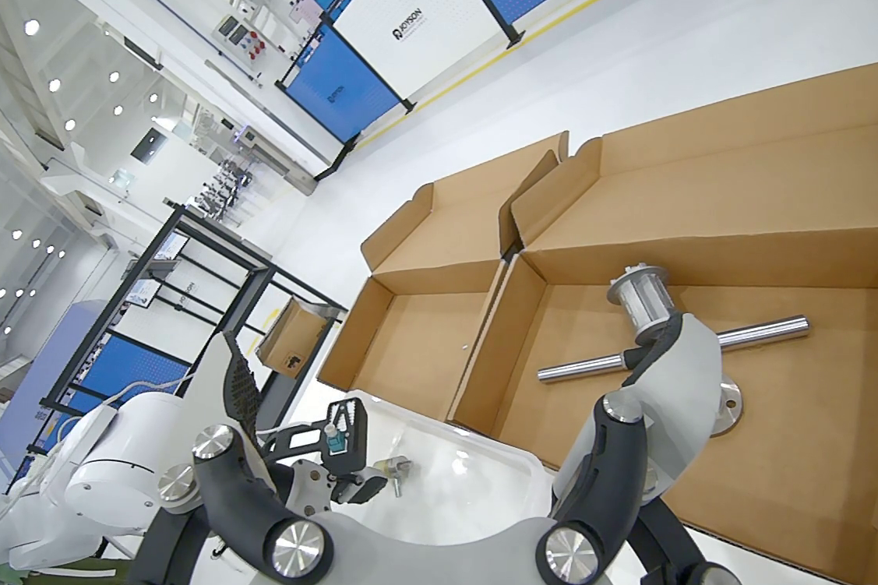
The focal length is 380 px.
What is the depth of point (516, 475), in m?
0.382
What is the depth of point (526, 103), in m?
2.249
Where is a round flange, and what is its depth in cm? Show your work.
Pixel: (730, 410)
Opposite edges: (725, 431), (734, 381)
Apparent size = sqrt((734 - 725)**2 + (431 - 381)**2) = 51 px
Real size ~ 4.0 cm
Depth = focal length * real size / apparent size = 380 * 4.0 / 51 = 29.8 cm
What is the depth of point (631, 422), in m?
0.078
